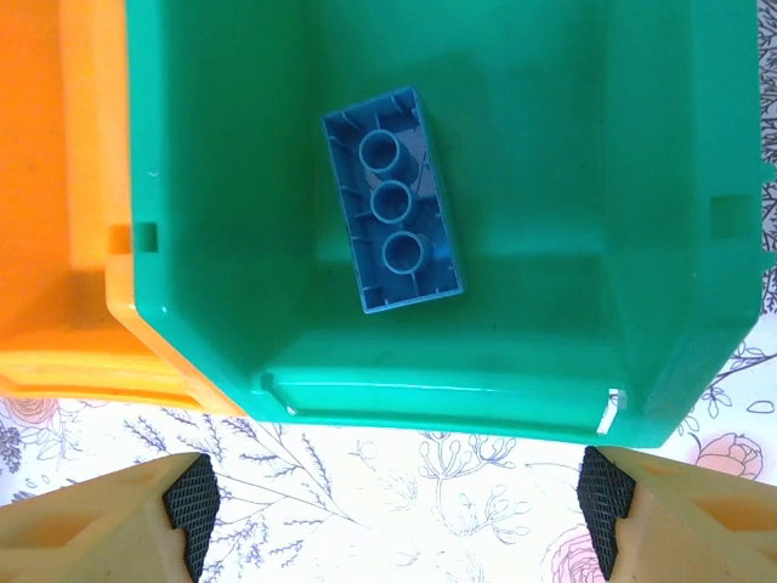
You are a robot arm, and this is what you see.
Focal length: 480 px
The horizontal direction the small blue brick @ (406, 264) must move in the image to reach the orange-yellow bin @ (71, 343) is left.
With the orange-yellow bin @ (71, 343) as the reference, the green plastic bin @ (595, 122) lies to the right in the picture.
Toward the small blue brick @ (406, 264), the green plastic bin @ (595, 122) must move in the image in this vertical direction: down.
The answer for where the green plastic bin @ (595, 122) is vertically in the image relative to the orange-yellow bin @ (71, 343) is up.
